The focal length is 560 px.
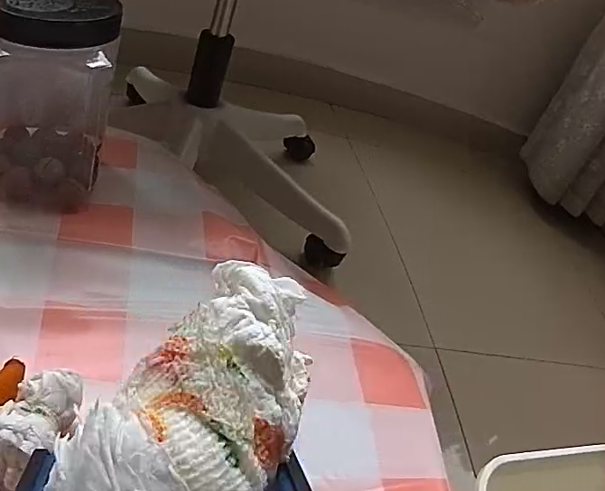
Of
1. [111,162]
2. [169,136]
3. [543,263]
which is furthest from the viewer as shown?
[543,263]

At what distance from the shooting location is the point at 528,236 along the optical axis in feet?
4.176

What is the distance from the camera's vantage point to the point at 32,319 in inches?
12.49

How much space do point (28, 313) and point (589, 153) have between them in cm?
135.7

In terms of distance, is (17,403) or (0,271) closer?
(17,403)

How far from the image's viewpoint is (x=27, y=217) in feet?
1.237

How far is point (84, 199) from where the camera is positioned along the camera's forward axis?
41.1 centimetres

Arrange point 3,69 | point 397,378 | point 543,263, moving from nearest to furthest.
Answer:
1. point 3,69
2. point 397,378
3. point 543,263

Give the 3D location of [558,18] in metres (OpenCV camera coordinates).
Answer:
(0.719, -0.617, 1.304)

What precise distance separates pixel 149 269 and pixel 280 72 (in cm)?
102.5

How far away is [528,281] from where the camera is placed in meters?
1.122

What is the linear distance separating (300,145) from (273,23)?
1.189 ft

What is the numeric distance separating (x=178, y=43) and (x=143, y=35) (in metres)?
0.083

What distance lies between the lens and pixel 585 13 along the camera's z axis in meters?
1.297

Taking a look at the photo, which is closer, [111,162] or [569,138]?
[111,162]

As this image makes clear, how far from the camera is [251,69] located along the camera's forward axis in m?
1.293

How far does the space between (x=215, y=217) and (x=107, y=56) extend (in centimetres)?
15.9

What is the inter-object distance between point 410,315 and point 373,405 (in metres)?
0.526

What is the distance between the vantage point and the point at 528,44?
1.352 m

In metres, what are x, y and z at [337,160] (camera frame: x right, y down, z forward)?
(0.077, -0.179, 1.165)

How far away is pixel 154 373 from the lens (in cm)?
10.6

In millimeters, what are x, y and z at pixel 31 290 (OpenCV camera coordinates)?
(-176, 27, 333)
